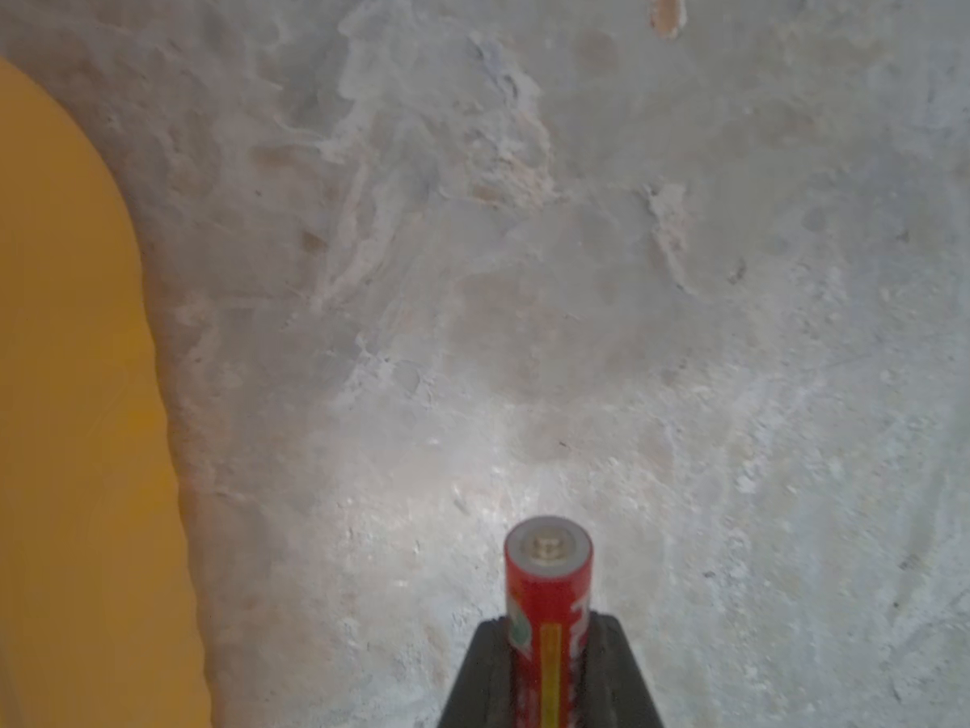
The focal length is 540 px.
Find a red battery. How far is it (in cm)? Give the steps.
Pixel: (548, 552)
Endpoints: (512, 651), (583, 651)
Size in pixels = 583 - 512 = 71 px
Real size: about 1.1 cm
Depth = focal length * real size / size in pixels = 540 * 1.1 / 71 = 8.4 cm
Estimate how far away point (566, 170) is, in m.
0.12
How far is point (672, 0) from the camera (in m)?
0.11
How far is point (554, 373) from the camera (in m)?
0.13
